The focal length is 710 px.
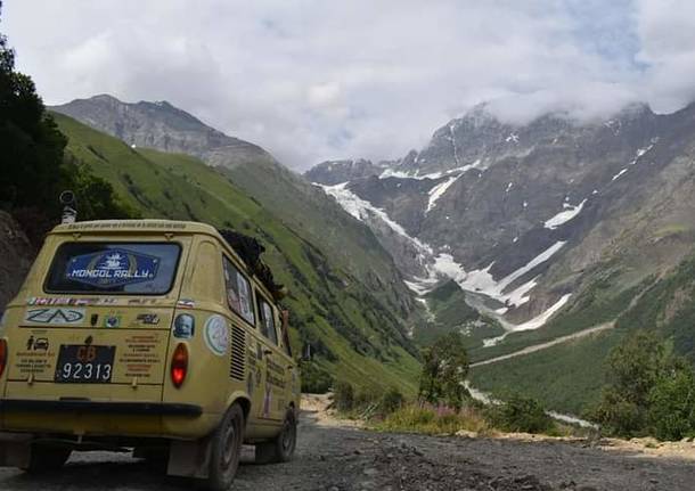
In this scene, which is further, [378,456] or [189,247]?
[378,456]

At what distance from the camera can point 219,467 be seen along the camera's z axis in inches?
306

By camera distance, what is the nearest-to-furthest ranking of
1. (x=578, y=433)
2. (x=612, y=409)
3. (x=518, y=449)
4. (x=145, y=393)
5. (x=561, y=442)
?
(x=145, y=393)
(x=518, y=449)
(x=561, y=442)
(x=578, y=433)
(x=612, y=409)

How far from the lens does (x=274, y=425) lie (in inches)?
423

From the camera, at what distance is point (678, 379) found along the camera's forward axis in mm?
33969

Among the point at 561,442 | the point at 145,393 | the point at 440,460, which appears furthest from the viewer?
the point at 561,442

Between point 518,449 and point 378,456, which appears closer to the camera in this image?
point 378,456

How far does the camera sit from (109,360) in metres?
7.44

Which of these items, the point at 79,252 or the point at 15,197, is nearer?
the point at 79,252

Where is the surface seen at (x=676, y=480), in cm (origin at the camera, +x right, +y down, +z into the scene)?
(479, 342, 1035)

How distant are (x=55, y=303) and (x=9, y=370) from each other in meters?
0.82

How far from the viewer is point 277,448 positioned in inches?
452

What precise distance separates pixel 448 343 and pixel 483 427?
2824cm

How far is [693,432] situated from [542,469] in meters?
12.8

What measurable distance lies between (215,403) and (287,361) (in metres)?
4.54

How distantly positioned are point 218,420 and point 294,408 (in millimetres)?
5057

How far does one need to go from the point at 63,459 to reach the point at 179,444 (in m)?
2.48

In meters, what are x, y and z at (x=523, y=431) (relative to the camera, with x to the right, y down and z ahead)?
(6.56, 6.92, 26.48)

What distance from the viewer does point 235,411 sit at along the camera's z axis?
326 inches

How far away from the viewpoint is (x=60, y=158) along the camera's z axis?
1618 inches

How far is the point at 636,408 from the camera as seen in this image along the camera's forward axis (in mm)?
49469

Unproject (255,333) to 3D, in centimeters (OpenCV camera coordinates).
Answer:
(-124, 119, 961)

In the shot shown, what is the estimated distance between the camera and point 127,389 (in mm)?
7336
